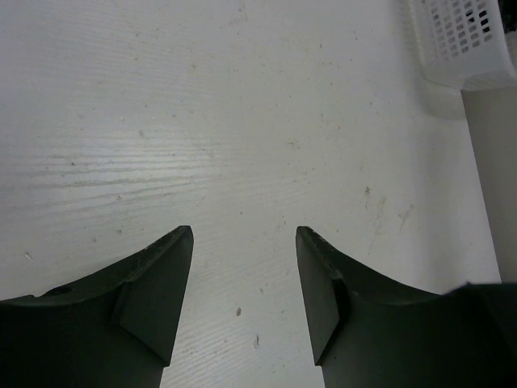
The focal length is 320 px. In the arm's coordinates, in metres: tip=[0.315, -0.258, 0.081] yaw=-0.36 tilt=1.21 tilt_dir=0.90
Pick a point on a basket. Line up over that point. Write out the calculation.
Basket: at (464, 44)
Spot straight below the gripper: (180, 243)
Offset right in the picture ≈ 0.355 m
Offset up in the picture ≈ 0.274 m
Picture right, in the arm's axes = (cos(yaw), sin(yaw)) = (cos(-0.36), sin(-0.36)) = (0.936, -0.352)
Picture up, in the arm's axes = (-sin(yaw), cos(yaw)) = (0.352, 0.936)
Move = offset right × picture right + offset up × picture up = 0.355 × (0.936, -0.352) + 0.274 × (0.352, 0.936) = (0.429, 0.132) m
Goal = tip + move = (0.315, -0.258) + (0.429, 0.132) = (0.744, -0.126) m
Distance to move = √(0.429² + 0.132²) = 0.449 m
Lined up to begin with (within 0.02 m)? 0.449 ≥ 0.02, so no
